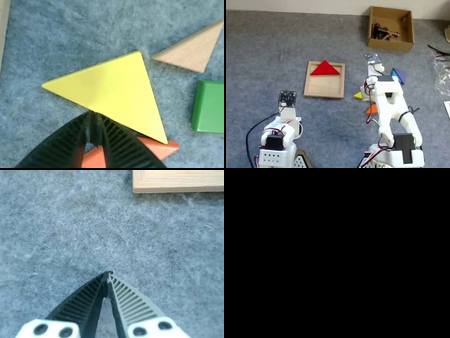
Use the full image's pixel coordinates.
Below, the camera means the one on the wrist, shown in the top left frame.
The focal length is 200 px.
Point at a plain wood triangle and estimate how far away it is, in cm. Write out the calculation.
Position in the image: (191, 50)
Opposite edges: (187, 37), (204, 69)
Size in the image = sqrt((204 - 187)**2 + (69 - 37)**2) = 36 px
Physical size ~ 2.4 cm
Distance from the camera = focal length * physical size / size in the image = 200 * 2.4 / 36 = 13.3 cm
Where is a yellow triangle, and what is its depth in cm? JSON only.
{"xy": [111, 88], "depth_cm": 13.1}
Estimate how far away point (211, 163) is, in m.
0.15
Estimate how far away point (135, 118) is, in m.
0.14
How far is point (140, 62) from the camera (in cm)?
12.7
